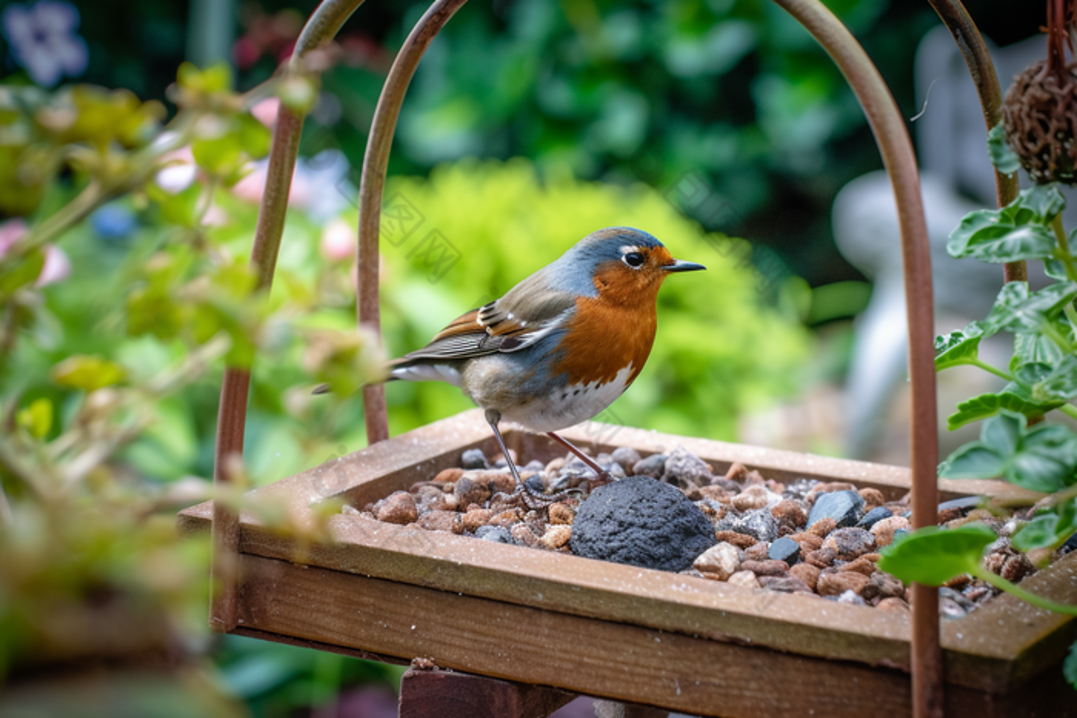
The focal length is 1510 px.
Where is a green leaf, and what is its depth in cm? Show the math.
Location: (937, 554)
Endpoints: (879, 568), (997, 537)
Size in pixels = sqrt((997 - 879)**2 + (568 - 537)**2) = 122 px
Physical size ~ 3.8 cm
Distance from the camera = focal length * physical size / size in pixels = 1510 * 3.8 / 122 = 47.0 cm
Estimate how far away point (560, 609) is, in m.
0.532
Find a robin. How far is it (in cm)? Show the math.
Location: (556, 339)
Endpoints: (390, 378), (688, 262)
Size in pixels = sqrt((688 - 390)**2 + (378 - 262)**2) = 320 px
Physical size ~ 13.8 cm
Distance from the camera = focal length * physical size / size in pixels = 1510 * 13.8 / 320 = 65.1 cm
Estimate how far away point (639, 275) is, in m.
0.651
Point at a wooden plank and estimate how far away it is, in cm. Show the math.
Location: (605, 578)
Endpoints: (186, 511), (1054, 646)
Size in pixels = sqrt((1054 - 186)**2 + (646 - 511)**2) = 878 px
Physical size ~ 31.1 cm
Distance from the camera = focal length * physical size / size in pixels = 1510 * 31.1 / 878 = 53.5 cm
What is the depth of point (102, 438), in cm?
39.5
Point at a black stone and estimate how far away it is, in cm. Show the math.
Location: (642, 526)
Endpoints: (574, 520), (713, 532)
Size in pixels = sqrt((713 - 574)**2 + (532 - 520)**2) = 140 px
Physical size ~ 5.3 cm
Distance from the camera = focal length * physical size / size in pixels = 1510 * 5.3 / 140 = 57.2 cm
